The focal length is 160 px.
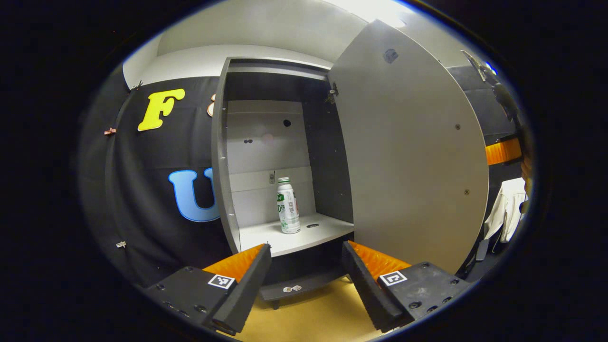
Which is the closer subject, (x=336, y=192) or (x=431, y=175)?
(x=431, y=175)

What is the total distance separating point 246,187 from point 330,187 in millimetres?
337

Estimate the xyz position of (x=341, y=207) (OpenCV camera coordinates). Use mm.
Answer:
(138, 139, 509)

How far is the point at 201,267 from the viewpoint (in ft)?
1.87

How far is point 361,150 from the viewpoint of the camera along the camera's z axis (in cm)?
38.9

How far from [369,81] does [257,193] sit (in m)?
0.60

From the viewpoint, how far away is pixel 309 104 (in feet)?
2.09

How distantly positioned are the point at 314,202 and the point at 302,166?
0.20 meters

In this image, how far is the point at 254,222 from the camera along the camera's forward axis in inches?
23.38

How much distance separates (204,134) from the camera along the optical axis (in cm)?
68.9

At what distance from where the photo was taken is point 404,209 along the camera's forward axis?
0.905 feet

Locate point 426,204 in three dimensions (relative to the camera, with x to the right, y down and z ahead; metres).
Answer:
(0.249, 0.073, 0.225)

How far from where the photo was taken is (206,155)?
2.248 ft

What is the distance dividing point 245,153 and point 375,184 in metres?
0.50

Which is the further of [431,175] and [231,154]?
[231,154]

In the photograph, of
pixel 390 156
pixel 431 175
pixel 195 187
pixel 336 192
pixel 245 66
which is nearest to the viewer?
pixel 431 175

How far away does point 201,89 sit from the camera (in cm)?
68.2

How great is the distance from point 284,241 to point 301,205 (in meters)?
0.29

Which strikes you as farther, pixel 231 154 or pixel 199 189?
pixel 199 189

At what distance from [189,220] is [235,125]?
0.60 meters

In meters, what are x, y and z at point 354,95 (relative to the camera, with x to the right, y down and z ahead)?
(0.148, -0.252, 0.368)

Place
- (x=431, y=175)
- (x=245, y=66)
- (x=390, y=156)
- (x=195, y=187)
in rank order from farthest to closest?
(x=195, y=187) > (x=245, y=66) > (x=390, y=156) > (x=431, y=175)

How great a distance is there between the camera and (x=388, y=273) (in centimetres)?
7.0
